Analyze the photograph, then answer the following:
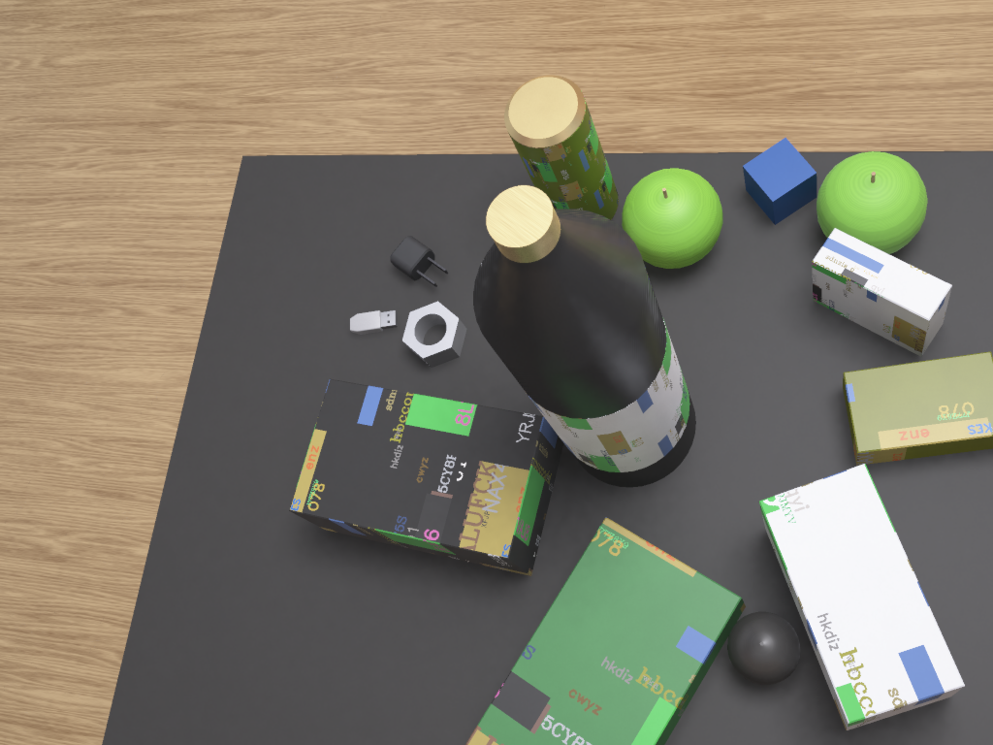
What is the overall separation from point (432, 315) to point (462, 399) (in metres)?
0.065

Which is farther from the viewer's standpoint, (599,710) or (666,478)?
(666,478)

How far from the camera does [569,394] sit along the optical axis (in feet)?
1.915

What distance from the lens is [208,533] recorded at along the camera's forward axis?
0.835 m

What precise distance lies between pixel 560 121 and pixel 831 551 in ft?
1.005

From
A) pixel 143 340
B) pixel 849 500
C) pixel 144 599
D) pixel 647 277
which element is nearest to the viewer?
pixel 647 277

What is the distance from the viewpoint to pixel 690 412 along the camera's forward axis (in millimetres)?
737

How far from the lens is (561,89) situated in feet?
2.371

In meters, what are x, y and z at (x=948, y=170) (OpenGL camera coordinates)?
(0.309, 0.138, -0.778)

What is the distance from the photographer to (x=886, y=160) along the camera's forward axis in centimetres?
72.9

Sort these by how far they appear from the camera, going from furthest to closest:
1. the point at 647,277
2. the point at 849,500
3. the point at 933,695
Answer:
the point at 849,500 > the point at 933,695 > the point at 647,277

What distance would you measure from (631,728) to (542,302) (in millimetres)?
291

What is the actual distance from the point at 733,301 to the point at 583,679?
10.92 inches

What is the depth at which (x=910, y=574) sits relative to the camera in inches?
24.57

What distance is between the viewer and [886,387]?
709mm

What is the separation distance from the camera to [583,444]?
0.678 metres

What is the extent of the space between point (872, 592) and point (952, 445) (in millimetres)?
127

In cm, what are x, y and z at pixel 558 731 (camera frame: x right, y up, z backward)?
(3.7, -21.6, -68.5)

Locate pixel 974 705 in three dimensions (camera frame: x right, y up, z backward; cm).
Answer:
(27.8, -19.4, -66.5)

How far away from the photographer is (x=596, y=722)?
2.234 ft

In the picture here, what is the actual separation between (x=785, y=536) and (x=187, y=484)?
0.446 metres

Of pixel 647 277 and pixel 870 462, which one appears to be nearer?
pixel 647 277
